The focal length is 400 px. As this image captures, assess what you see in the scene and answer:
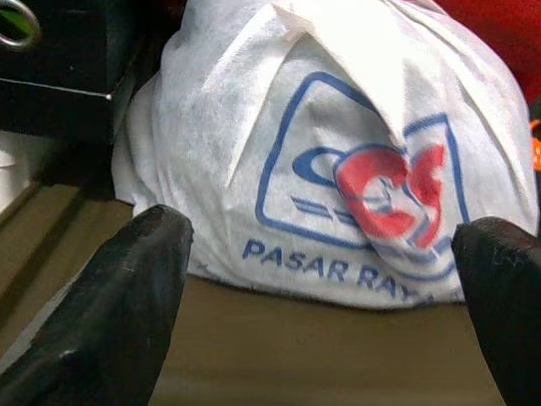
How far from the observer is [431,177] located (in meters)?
0.23

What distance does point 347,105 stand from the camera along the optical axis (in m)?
0.24

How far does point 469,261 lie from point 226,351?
0.596 ft

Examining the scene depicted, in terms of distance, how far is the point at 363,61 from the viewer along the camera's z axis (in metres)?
0.23

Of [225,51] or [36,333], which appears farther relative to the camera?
[225,51]

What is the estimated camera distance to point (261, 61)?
0.24m

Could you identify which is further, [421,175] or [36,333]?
[421,175]

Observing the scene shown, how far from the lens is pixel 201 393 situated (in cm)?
21.2

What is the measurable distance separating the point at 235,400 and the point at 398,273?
12.9cm

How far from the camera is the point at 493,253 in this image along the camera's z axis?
81mm

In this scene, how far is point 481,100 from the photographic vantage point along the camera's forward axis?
0.920 feet

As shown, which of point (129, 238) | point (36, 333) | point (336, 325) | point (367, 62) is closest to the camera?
point (36, 333)

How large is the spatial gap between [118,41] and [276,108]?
0.336ft

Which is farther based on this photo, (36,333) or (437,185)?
(437,185)

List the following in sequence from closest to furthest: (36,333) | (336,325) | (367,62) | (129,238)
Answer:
(36,333) → (129,238) → (367,62) → (336,325)

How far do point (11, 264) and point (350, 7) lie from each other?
251 millimetres

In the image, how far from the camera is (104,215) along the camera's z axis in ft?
1.01

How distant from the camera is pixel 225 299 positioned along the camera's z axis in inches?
10.93

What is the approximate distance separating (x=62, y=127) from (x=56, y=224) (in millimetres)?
72

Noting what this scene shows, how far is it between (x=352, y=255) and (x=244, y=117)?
0.11 meters

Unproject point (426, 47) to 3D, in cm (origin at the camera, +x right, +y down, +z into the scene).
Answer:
(10.3, -10.2, 26.4)

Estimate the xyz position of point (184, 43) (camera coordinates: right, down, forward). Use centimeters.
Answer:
(-6.1, -11.3, 29.3)

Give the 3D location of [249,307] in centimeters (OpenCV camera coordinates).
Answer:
(-1.4, 7.1, 27.7)
